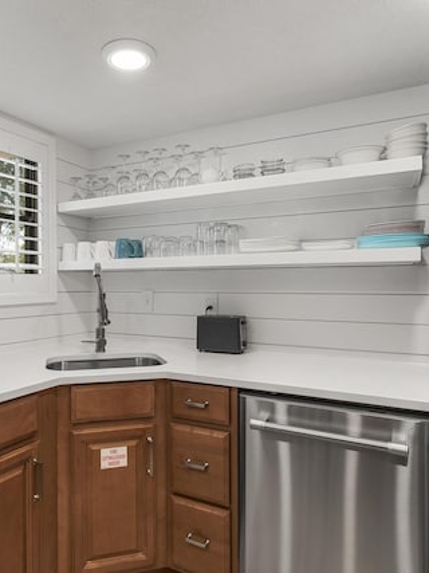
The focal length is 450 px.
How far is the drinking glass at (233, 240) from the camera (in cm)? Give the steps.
Edges: (235, 224), (230, 253)
Physical size ≈ 15.1 cm
Size in pixels = sqrt((235 - 230)^2 + (253 - 224)^2) = 29 px
Depth = focal length * physical size / size in pixels = 450 * 15.1 / 29 = 234.3 cm
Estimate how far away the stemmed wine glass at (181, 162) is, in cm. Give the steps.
Edges: (181, 144), (181, 186)
Physical size ≈ 21.8 cm
Size in pixels = 186 - 144 = 42 px
Depth = focal length * physical size / size in pixels = 450 * 21.8 / 42 = 233.6 cm
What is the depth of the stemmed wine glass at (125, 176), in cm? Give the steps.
Edges: (121, 154), (125, 193)
Physical size ≈ 22.1 cm
Size in pixels = sqrt((125 - 121)^2 + (193 - 154)^2) = 39 px
Depth = focal length * physical size / size in pixels = 450 * 22.1 / 39 = 255.0 cm
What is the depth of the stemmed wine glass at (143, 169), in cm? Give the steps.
Edges: (145, 151), (142, 191)
Physical size ≈ 21.7 cm
Size in pixels = sqrt((145 - 142)^2 + (191 - 151)^2) = 40 px
Depth = focal length * physical size / size in pixels = 450 * 21.7 / 40 = 244.1 cm
